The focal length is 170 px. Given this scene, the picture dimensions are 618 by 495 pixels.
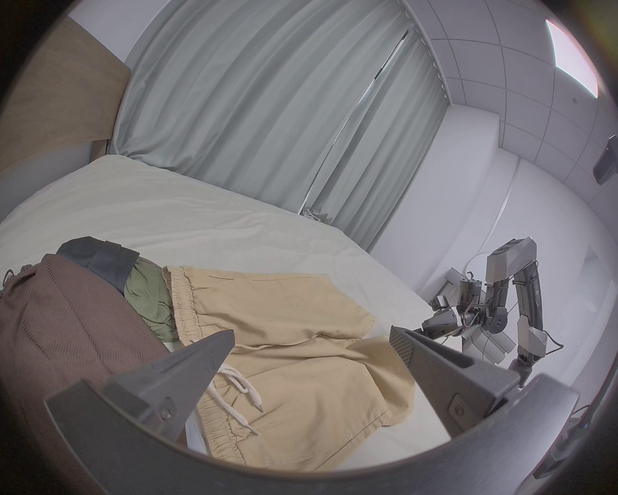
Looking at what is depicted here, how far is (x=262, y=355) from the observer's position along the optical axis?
0.222 m

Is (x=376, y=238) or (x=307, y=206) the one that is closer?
(x=307, y=206)

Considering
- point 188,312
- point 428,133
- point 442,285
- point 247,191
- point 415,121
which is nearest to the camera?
point 188,312

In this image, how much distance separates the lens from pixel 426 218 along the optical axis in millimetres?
1872

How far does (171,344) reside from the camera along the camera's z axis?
0.548 feet

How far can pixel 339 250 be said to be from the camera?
39.50 inches

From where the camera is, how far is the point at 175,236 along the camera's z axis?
348 millimetres

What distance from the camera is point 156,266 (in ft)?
0.748

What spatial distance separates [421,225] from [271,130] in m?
2.032

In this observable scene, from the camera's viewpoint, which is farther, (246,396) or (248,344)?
(248,344)

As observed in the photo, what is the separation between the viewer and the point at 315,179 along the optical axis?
52.56 inches

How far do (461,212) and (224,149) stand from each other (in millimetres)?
2556

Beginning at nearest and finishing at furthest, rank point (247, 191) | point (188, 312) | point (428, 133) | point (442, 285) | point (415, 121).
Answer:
point (188, 312) → point (247, 191) → point (415, 121) → point (428, 133) → point (442, 285)

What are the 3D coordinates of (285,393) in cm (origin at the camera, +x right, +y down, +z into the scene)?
(-3.4, 21.0, 19.1)

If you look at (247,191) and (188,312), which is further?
(247,191)

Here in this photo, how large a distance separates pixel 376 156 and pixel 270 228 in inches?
55.30

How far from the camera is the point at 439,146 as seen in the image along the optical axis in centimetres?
170.0

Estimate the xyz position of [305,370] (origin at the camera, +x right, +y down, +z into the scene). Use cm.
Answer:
(-0.6, 20.4, 23.9)

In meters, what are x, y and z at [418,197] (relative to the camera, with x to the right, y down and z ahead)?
(1.459, -0.674, 1.921)

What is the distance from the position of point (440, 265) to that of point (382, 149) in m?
1.656

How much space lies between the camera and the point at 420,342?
0.071m

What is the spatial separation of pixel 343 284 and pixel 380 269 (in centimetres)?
66.7
